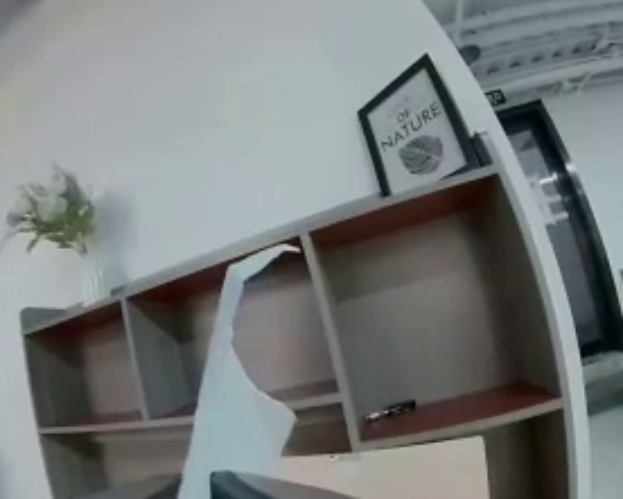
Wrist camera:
Guess how far the spot at (409,272) is from the lens. Report lengths in cm. Return JSON. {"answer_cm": 54.4}
How far does the spot at (484,199) lie from the point of view of this shot in cm? Return JSON. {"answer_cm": 48.8}
Estimate depth: the spot at (445,89). Report lengths in cm. Return JSON. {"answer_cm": 48.3}
I'd like the distance from the camera to the spot at (276,303). Report lengths in cm. Return JSON. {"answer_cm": 58.2}
Please report the distance between the lens and the spot at (217,34). Report lengths in cm. Return JSON. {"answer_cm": 72.4}
How far does the camera sit from the spot at (344,373) in cm? Return JSON. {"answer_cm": 40.4}
What's the range from the camera to the spot at (504,143) in cm? Return JSON. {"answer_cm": 55.4}
